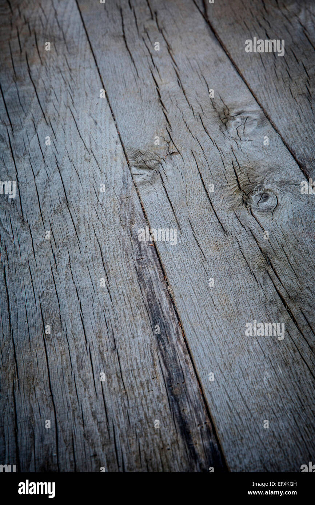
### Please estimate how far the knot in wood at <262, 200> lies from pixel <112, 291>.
16.5 centimetres

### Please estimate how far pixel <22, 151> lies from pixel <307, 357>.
34.4 centimetres

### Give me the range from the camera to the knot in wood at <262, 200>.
43.3 centimetres

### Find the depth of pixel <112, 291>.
39.6 centimetres

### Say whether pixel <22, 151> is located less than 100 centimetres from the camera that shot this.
Yes

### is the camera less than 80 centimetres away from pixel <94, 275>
Yes

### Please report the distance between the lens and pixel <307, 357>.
35.6 centimetres

